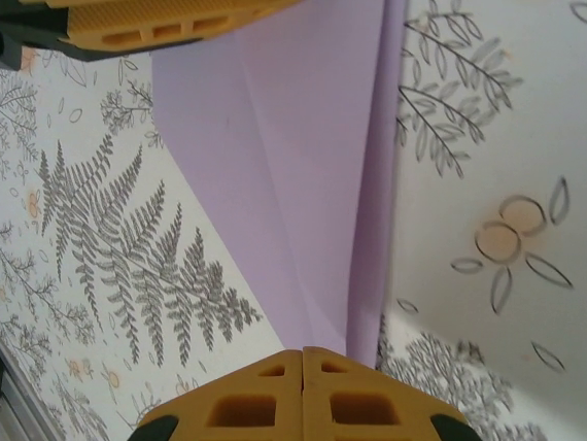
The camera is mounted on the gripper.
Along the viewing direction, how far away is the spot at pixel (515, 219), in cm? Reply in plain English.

The z-distance from the camera to the spot at pixel (515, 219) is 8.9 centimeters.

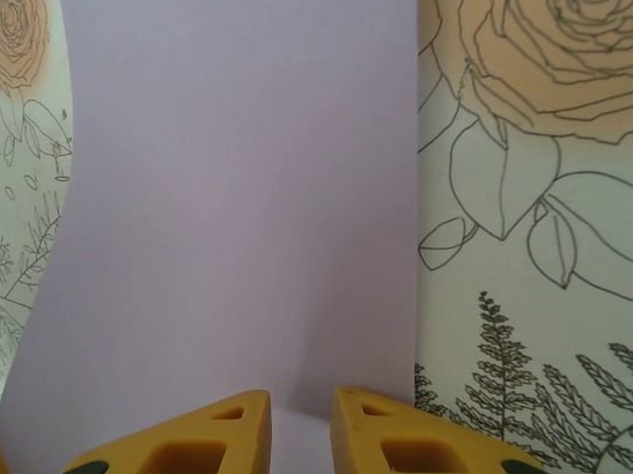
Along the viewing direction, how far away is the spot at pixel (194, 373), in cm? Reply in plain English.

The z-distance from the camera to the spot at pixel (194, 373) is 12.2 centimeters.

